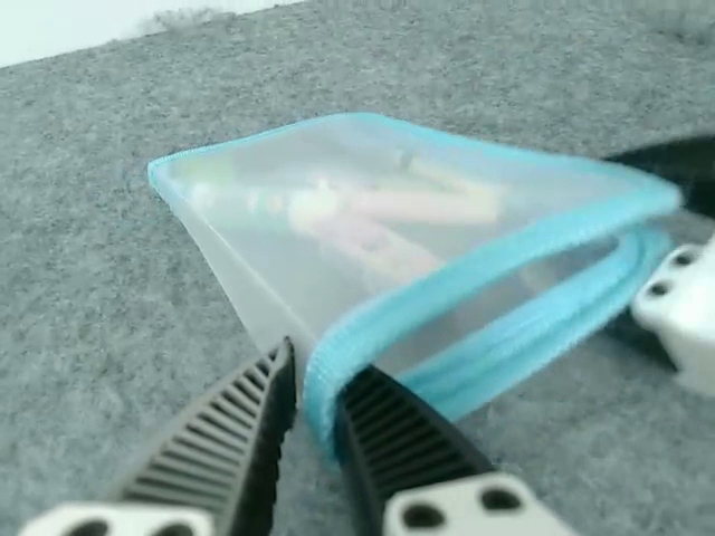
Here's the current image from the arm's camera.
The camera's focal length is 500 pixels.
closest to cam between the surface at column 153, row 63 and the surface at column 265, row 293?
the surface at column 265, row 293
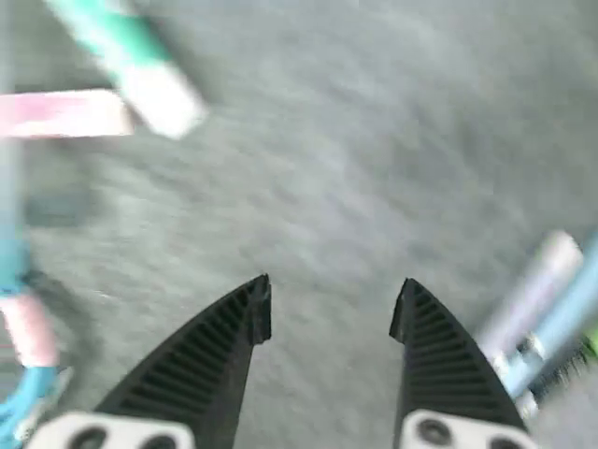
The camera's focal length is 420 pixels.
closest to cam between the pens located at column 551, row 310 and the glue stick located at column 132, row 56?
the glue stick
